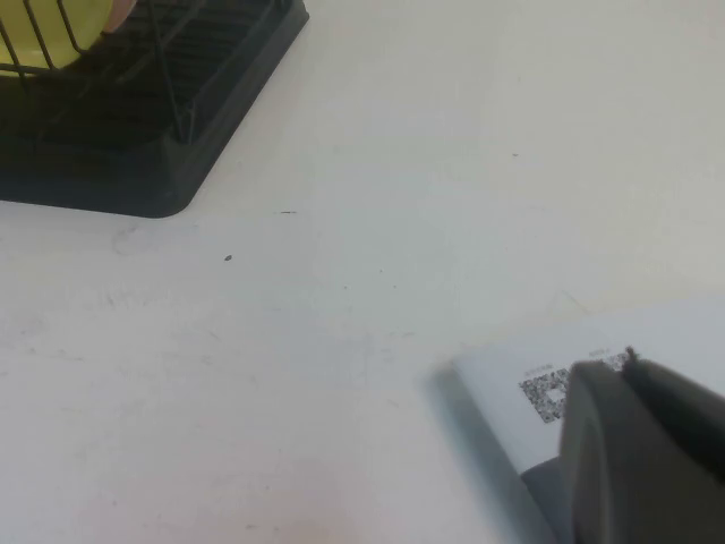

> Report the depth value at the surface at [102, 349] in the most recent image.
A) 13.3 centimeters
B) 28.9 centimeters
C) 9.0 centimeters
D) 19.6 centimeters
B)
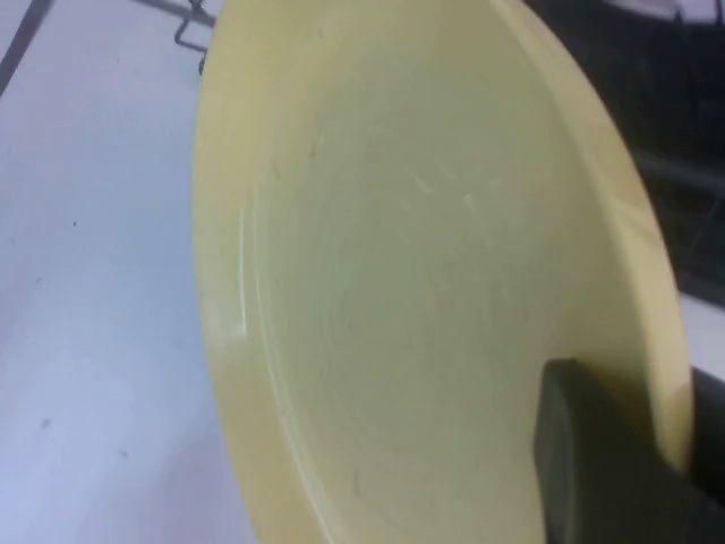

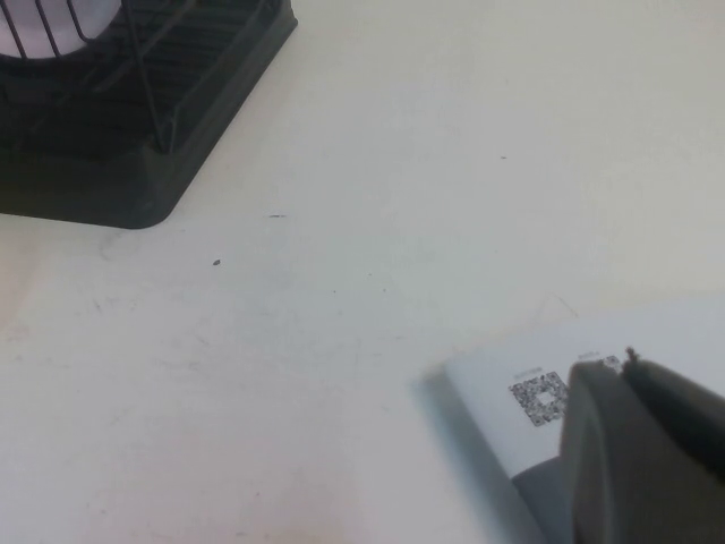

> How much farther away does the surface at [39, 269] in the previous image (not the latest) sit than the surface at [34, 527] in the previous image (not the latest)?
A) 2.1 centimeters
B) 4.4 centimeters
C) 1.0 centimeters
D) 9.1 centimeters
D)
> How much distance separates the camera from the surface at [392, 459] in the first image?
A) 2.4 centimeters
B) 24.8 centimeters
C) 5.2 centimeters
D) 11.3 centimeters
B)
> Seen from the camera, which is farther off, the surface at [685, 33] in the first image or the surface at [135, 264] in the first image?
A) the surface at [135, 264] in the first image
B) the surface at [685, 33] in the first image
B)
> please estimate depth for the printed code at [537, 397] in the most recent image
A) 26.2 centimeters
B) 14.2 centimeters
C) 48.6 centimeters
A)
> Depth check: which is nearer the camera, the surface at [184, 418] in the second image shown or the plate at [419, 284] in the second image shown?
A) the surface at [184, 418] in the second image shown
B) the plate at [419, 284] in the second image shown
B)
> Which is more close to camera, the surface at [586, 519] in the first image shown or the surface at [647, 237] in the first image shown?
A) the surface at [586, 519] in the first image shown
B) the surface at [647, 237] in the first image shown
A)
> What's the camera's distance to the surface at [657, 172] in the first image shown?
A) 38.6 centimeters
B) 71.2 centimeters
A)
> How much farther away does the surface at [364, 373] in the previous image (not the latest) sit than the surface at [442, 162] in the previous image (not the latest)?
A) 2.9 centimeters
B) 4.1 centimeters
B)
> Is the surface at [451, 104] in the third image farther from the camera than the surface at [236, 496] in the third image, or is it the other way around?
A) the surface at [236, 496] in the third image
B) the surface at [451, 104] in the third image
B)
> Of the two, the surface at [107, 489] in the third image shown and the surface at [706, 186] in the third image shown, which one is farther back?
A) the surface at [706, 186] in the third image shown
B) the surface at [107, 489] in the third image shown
A)
